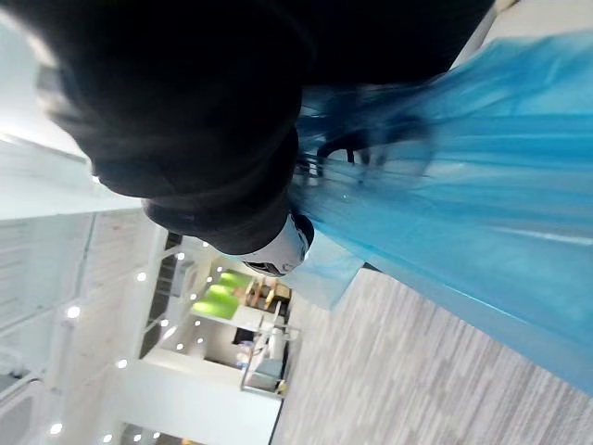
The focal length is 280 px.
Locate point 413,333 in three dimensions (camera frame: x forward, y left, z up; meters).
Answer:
(1.338, -0.593, -0.477)

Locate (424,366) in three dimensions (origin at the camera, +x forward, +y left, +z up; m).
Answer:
(1.191, -0.576, -0.567)

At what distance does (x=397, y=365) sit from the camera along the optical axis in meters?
1.412

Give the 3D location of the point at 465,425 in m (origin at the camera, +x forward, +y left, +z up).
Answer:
(0.923, -0.584, -0.636)

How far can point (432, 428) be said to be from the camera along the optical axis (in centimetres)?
105.5

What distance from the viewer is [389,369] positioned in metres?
1.478

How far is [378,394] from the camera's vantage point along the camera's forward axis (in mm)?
1528

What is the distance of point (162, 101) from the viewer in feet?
0.389

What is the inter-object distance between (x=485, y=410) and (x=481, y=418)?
33mm

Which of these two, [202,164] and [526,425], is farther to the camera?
[526,425]

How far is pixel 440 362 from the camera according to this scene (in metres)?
1.104

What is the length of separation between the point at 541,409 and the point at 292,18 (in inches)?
40.98

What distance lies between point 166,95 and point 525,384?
1077mm

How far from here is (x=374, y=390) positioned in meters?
1.578

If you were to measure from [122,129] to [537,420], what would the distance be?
42.39 inches

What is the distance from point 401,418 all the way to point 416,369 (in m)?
0.235

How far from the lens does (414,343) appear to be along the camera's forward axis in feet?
4.322

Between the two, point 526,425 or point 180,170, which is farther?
point 526,425

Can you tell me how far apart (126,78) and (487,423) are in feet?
3.896

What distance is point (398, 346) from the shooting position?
57.17 inches
